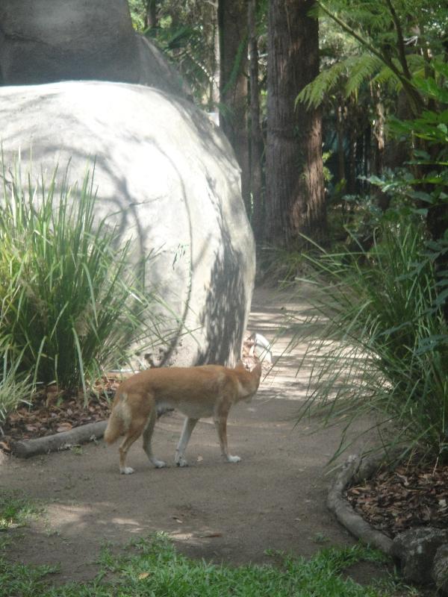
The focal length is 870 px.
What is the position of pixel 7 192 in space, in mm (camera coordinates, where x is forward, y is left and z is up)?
(7309, 1829, 897)

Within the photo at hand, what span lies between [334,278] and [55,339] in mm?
2298

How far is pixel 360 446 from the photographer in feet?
20.0

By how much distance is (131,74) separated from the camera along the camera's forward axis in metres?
11.0

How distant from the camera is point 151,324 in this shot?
7.64 meters

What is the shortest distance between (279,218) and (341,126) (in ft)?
20.7

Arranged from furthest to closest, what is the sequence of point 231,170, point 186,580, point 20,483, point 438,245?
1. point 231,170
2. point 20,483
3. point 438,245
4. point 186,580

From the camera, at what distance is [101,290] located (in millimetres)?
7012

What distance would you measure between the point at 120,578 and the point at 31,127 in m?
5.02

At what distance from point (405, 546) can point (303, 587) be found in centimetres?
59

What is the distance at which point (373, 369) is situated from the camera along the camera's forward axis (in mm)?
5773

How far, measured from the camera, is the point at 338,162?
72.2ft

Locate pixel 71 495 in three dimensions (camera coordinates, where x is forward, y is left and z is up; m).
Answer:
(5.29, 0.93, -1.20)

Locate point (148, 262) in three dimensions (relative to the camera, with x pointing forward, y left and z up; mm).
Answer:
(7742, 670, 323)

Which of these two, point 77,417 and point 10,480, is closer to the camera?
point 10,480

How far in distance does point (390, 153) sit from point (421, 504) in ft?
36.5

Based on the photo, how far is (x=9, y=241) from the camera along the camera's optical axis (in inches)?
266

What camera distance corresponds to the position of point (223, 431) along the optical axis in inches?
242

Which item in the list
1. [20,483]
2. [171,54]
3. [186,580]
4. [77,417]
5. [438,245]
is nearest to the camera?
[186,580]

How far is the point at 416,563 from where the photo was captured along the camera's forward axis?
411 cm

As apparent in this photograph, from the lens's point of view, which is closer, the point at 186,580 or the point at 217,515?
the point at 186,580

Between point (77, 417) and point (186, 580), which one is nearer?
point (186, 580)

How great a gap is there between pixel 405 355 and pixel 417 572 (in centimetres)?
168
